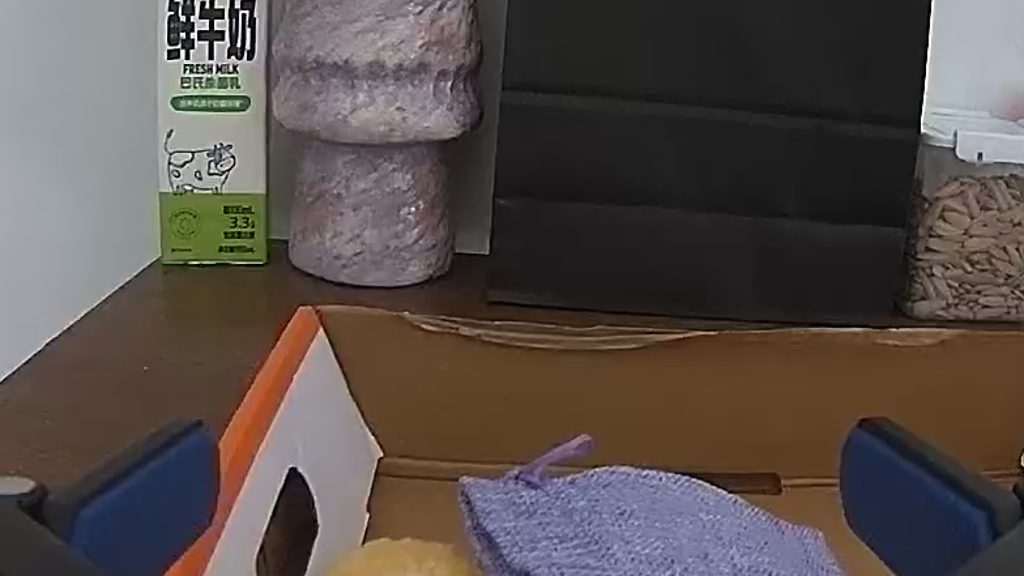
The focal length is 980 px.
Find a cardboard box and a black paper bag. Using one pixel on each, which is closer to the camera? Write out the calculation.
Cardboard box: at (354, 434), depth ≈ 36.2 cm
Black paper bag: at (717, 33), depth ≈ 56.3 cm
Depths: 36.2 < 56.3
Answer: cardboard box
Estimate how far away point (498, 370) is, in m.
0.37
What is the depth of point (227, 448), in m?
0.25
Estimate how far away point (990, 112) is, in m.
0.67
